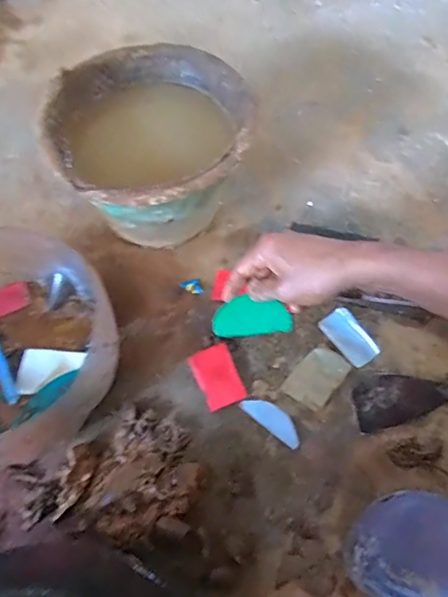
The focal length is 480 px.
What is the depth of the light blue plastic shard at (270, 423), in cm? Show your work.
Opposite edges: (243, 400), (299, 446)
True size ~ 8.4 cm
Size in pixels = sqrt((299 - 243)**2 + (446 - 400)**2) = 72 px
Depth = focal length * true size / size in pixels = 480 * 8.4 / 72 = 56.0 cm
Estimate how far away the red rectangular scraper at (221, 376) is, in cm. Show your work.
Opposite edges: (205, 349), (229, 405)
True size ~ 7.4 cm
Size in pixels = sqrt((229 - 205)**2 + (405 - 349)**2) = 61 px
Depth = focal length * true size / size in pixels = 480 * 7.4 / 61 = 58.2 cm
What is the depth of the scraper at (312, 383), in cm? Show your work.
Opposite edges: (336, 352), (298, 402)
True size ~ 7.6 cm
Size in pixels = sqrt((336 - 298)**2 + (402 - 352)**2) = 63 px
Depth = focal length * true size / size in pixels = 480 * 7.6 / 63 = 57.9 cm
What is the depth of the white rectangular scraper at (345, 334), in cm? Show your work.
Opposite edges: (329, 314), (369, 362)
True size ~ 7.9 cm
Size in pixels = sqrt((369 - 329)**2 + (362 - 314)**2) = 62 px
Depth = focal length * true size / size in pixels = 480 * 7.9 / 62 = 61.2 cm
